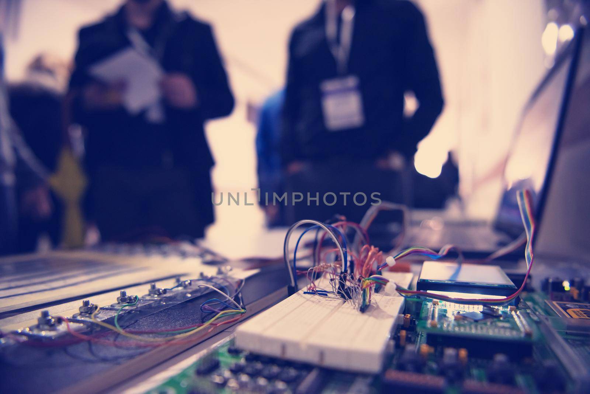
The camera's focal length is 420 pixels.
the electronic component at (324, 331) observed depth (centimeters): 15
the yellow wire at (160, 339) observed depth (centimeters): 17
the green wire at (164, 332) observed depth (centimeters): 18
the spot at pixel (89, 336) observed depth (centimeters): 17
the spot at pixel (353, 287) observed depth (centimeters): 19
